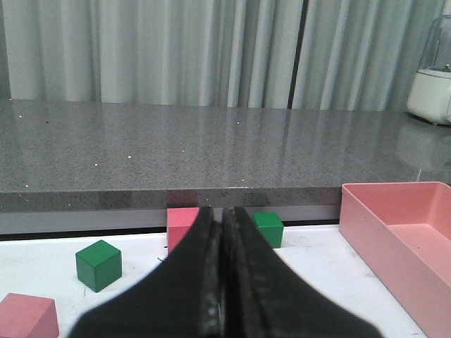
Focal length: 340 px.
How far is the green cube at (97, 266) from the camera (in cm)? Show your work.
True size: about 7.3 cm
Opposite edges: (77, 277), (121, 254)
Size in the image = sqrt((121 - 77)^2 + (277 - 254)^2) = 50 px
Distance = focal length * true size / size in the image = 340 * 7.3 / 50 = 49.6 cm
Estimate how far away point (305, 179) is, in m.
0.72
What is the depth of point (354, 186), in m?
0.70
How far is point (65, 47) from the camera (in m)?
1.09
